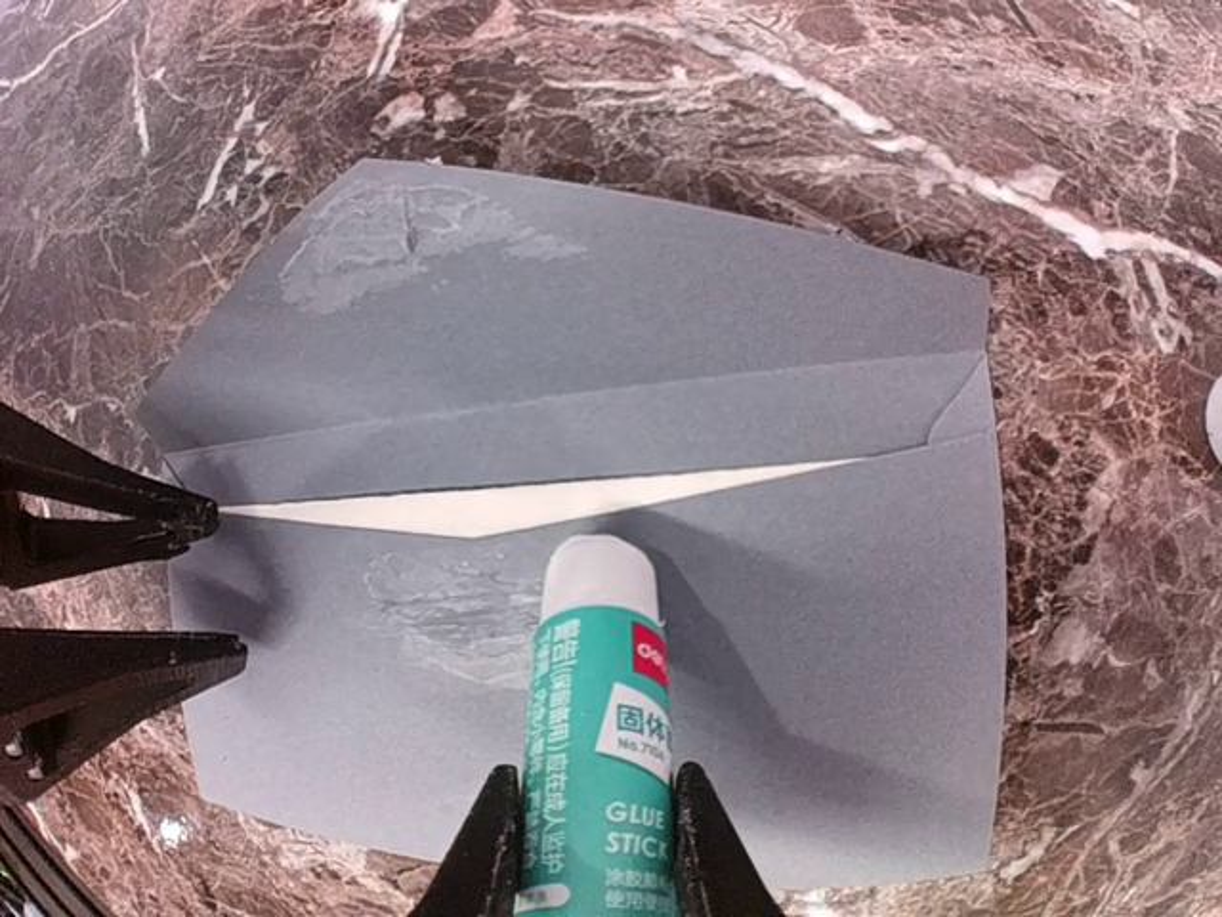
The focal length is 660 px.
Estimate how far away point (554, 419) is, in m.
0.136
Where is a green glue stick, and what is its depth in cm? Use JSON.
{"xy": [600, 812], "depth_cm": 7.7}
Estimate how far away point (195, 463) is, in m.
0.168
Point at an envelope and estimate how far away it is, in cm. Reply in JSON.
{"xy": [468, 367], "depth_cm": 14.0}
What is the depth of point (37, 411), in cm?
20.2
